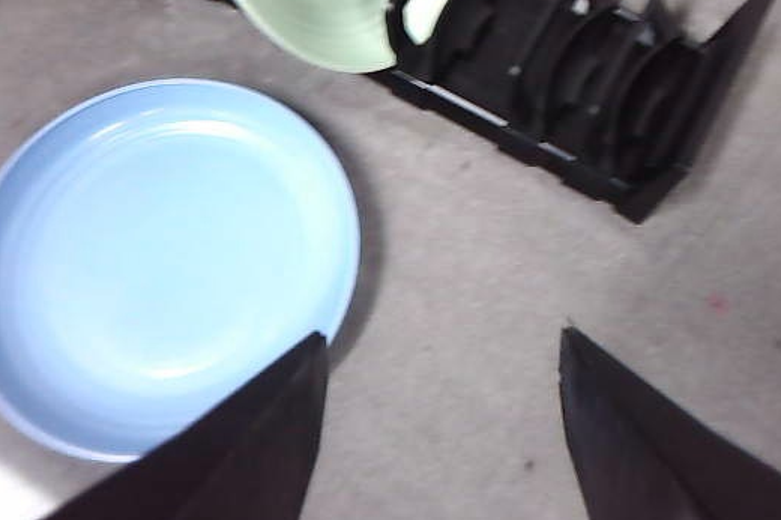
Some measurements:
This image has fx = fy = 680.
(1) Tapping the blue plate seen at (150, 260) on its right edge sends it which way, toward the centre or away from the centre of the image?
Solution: away from the centre
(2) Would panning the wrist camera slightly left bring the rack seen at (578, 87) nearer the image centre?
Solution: no
